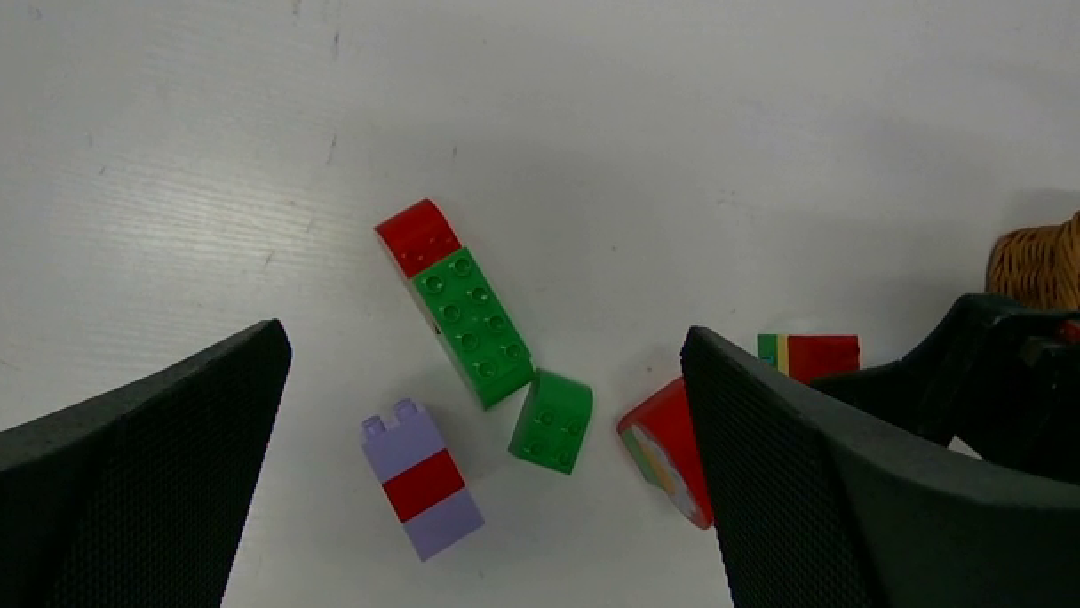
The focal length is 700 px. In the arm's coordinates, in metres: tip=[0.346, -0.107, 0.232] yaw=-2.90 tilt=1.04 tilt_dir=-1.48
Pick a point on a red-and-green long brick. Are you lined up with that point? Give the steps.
Red-and-green long brick: at (455, 308)
Going straight down, the gripper lands at: (395, 344)
Offset right in the image ≈ 0.024 m
Offset up in the image ≈ 0.017 m
Image right, in the arm's axes = (cos(yaw), sin(yaw)) = (cos(-2.90), sin(-2.90)) = (-0.971, -0.239)
Image up, in the arm's axes = (-sin(yaw), cos(yaw)) = (0.239, -0.971)
Move = offset right · image right + offset up · image up = 0.024 · (-0.971, -0.239) + 0.017 · (0.239, -0.971) = (-0.019, -0.022) m
New position = tip + move = (0.346, -0.107) + (-0.019, -0.022) = (0.327, -0.129) m
Length of the move = √((-0.019)² + (-0.022)²) = 0.029 m
Lined up (within 0.02 m)? 0.029 ≥ 0.02, so no
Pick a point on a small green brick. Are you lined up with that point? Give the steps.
Small green brick: at (551, 422)
Going straight down, the gripper lands at: (395, 344)
Offset right in the image ≈ 0.079 m
Offset up in the image ≈ -0.038 m
Image right, in the arm's axes = (cos(yaw), sin(yaw)) = (cos(-2.90), sin(-2.90)) = (-0.971, -0.239)
Image up, in the arm's axes = (-sin(yaw), cos(yaw)) = (0.239, -0.971)
Move = offset right · image right + offset up · image up = 0.079 · (-0.971, -0.239) + (-0.038) · (0.239, -0.971) = (-0.086, 0.018) m
New position = tip + move = (0.346, -0.107) + (-0.086, 0.018) = (0.260, -0.089) m
Length of the move = √((-0.086)² + 0.018²) = 0.088 m
Lined up (within 0.02 m)? 0.088 ≥ 0.02, so no
